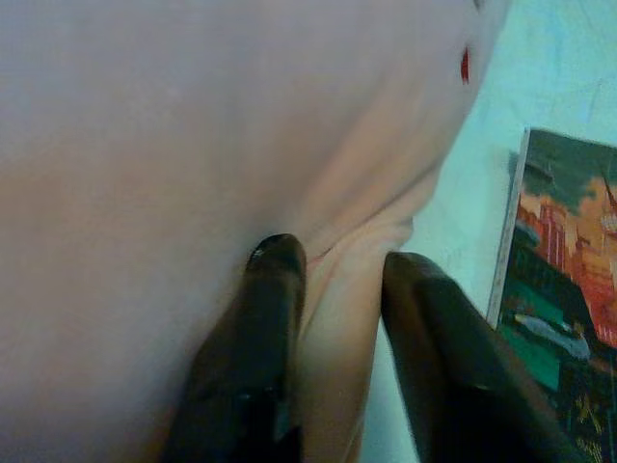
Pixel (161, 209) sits 7.7 cm from the camera.
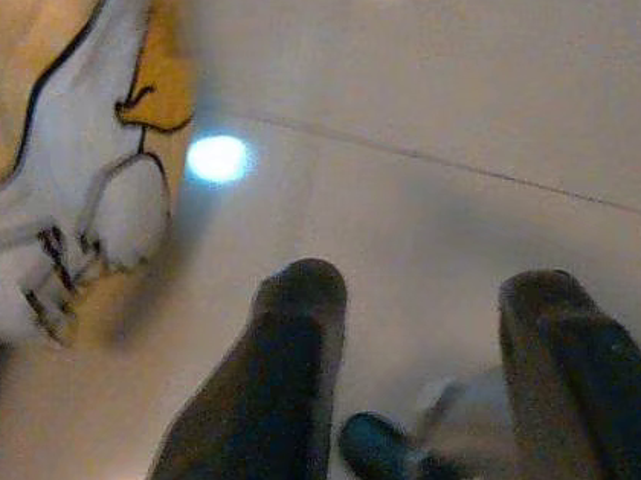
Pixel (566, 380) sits 6.9 cm from the camera.
